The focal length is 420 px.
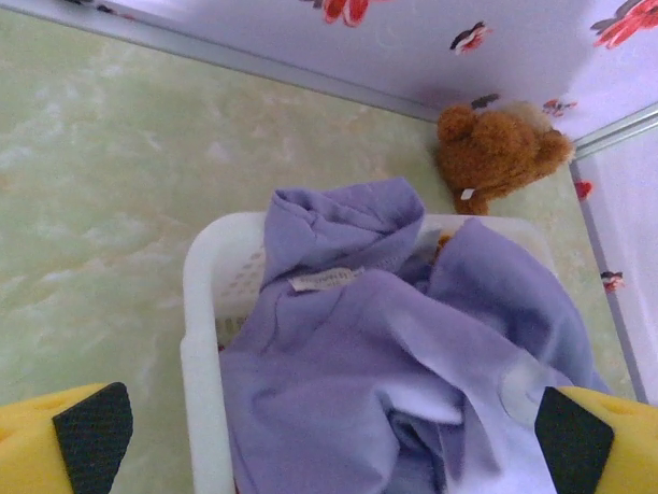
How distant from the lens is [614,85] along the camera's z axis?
1.958 ft

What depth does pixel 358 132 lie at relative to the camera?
45.3 centimetres

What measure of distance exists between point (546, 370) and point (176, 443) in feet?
0.746

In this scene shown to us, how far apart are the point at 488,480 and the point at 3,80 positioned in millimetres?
364

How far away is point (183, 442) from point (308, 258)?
15.4 centimetres

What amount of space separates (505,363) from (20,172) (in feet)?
0.988

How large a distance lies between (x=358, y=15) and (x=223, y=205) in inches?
8.70

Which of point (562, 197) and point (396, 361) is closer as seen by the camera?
point (396, 361)

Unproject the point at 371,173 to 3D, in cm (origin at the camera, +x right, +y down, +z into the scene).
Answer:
(4.5, -7.7, 44.7)

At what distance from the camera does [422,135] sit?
0.517 metres

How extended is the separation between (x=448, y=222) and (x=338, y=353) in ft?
0.455

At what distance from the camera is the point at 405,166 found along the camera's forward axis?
0.483 metres

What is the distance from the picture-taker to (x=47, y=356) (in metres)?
0.247

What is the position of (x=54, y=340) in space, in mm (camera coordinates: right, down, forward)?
(-166, 56, 252)

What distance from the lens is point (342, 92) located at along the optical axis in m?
0.461

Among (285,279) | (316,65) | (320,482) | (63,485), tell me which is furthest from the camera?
(316,65)

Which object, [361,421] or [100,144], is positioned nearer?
[361,421]

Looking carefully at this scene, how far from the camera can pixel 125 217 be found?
0.963 ft

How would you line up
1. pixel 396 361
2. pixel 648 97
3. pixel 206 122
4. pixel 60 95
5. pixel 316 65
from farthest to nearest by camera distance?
pixel 648 97 > pixel 316 65 > pixel 206 122 > pixel 60 95 > pixel 396 361

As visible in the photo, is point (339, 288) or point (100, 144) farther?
point (100, 144)

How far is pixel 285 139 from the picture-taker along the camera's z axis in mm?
394

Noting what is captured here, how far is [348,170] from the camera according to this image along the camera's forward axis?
0.430 m

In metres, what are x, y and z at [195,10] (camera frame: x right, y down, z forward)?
(-0.114, -0.201, 0.355)
